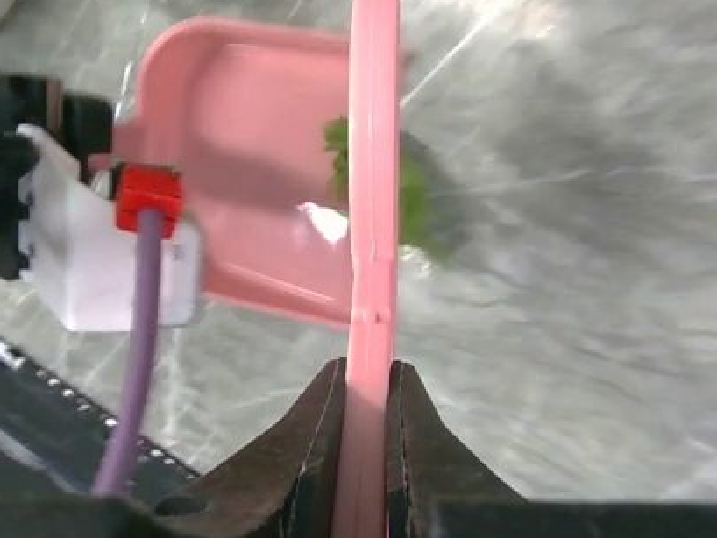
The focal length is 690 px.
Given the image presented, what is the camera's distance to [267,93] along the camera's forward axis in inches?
14.38

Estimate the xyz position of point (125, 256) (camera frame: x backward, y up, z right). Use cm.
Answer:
(-23.5, 0.4, -7.8)

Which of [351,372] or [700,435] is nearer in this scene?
[351,372]

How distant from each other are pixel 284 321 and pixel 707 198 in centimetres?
22.4

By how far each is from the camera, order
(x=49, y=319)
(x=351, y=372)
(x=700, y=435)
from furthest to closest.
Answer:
(x=49, y=319) > (x=700, y=435) > (x=351, y=372)

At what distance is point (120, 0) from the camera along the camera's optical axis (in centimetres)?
39.8

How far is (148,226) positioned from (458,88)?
170 millimetres

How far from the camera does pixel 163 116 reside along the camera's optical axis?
373mm

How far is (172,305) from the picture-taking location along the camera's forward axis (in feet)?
0.802

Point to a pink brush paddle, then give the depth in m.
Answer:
(376,174), 0.143 m

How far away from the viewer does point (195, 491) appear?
7.9cm

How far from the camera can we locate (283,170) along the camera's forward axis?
0.371m

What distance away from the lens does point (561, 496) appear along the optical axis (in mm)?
340

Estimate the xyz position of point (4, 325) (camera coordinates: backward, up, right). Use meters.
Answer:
(-0.481, -0.039, -0.242)

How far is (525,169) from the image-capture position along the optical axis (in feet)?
1.056

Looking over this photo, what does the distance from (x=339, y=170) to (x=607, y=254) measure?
0.140 metres

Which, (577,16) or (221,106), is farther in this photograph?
(221,106)

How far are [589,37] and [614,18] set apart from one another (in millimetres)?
13
